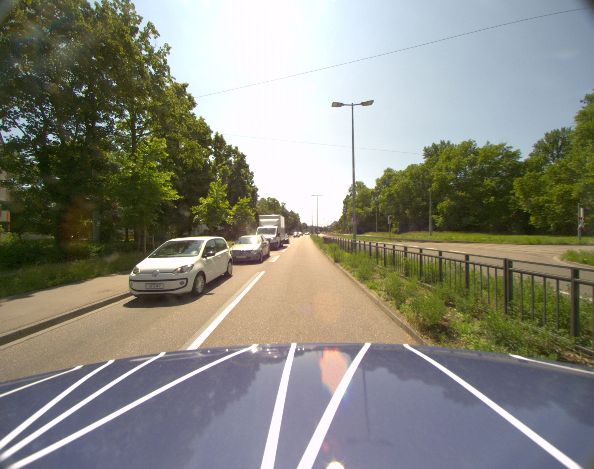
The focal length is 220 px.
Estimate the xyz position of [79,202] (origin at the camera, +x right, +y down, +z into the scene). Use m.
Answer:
(-11.62, -1.72, 11.47)

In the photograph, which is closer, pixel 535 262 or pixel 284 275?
pixel 284 275

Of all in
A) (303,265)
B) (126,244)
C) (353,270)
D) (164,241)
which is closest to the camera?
(353,270)

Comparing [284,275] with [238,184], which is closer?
[284,275]

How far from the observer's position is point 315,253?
53.9 ft

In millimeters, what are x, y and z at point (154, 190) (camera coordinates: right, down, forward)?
(-6708, -2070, 10162)

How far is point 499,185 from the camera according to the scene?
46653 millimetres

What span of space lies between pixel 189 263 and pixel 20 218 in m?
68.1

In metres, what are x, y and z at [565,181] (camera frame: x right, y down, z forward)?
(44.51, -8.88, 36.91)

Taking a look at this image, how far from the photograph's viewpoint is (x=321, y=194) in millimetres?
42995

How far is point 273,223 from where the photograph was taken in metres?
21.0

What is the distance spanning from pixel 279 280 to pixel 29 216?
60730mm

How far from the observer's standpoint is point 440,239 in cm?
3166

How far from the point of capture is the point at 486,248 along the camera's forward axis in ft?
59.3

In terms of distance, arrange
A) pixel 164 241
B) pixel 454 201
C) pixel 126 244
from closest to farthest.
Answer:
pixel 126 244 → pixel 164 241 → pixel 454 201

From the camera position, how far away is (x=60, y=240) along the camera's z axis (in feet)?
35.7

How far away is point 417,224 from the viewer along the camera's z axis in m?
61.5

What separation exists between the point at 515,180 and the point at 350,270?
59320mm

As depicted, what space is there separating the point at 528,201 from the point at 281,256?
46.2m

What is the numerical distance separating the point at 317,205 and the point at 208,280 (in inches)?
1502

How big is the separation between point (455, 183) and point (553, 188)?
2735 cm

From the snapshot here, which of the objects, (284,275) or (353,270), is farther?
(284,275)

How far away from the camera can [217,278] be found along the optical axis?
21.6 ft
